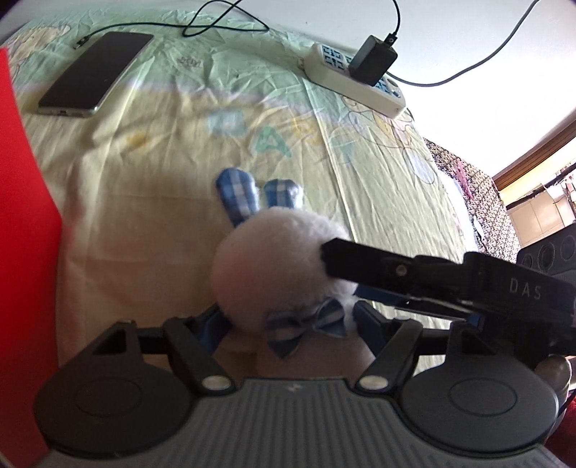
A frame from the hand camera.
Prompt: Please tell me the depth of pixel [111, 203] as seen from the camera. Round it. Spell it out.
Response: Six inches.

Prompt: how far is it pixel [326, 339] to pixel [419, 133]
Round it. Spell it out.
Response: Seventeen inches.

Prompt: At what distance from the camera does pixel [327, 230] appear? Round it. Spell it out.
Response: Five inches.

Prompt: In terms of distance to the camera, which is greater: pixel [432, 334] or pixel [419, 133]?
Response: Pixel [419, 133].

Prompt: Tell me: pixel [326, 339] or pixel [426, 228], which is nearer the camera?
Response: Pixel [326, 339].

